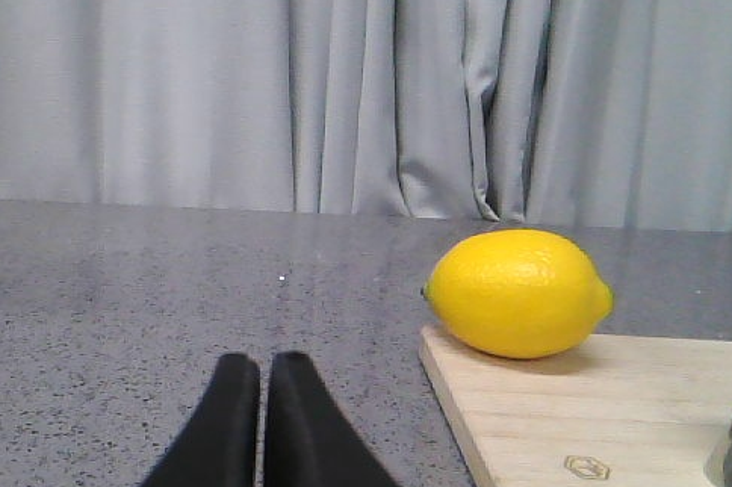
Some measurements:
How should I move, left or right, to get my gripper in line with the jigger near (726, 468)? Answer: right
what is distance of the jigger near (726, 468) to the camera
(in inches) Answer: 11.6 inches
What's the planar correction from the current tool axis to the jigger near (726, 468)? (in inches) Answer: 7.2 inches to the right, then 5.2 inches down
